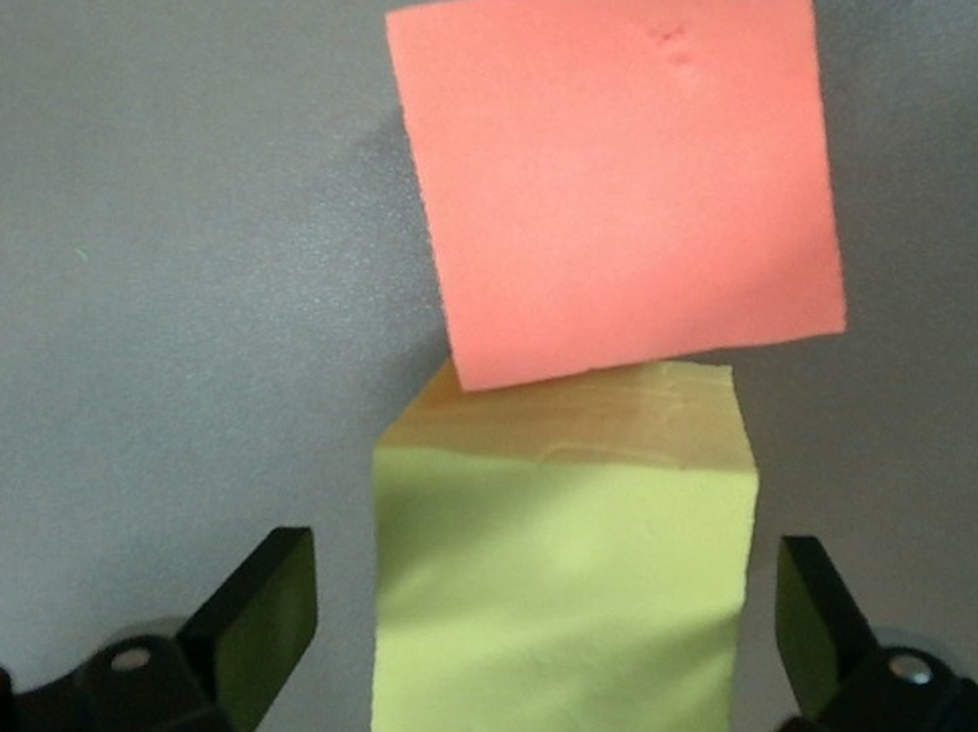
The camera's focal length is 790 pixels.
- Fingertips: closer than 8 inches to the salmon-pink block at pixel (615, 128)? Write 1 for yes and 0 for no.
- 1
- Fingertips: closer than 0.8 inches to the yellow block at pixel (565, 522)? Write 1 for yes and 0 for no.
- 0
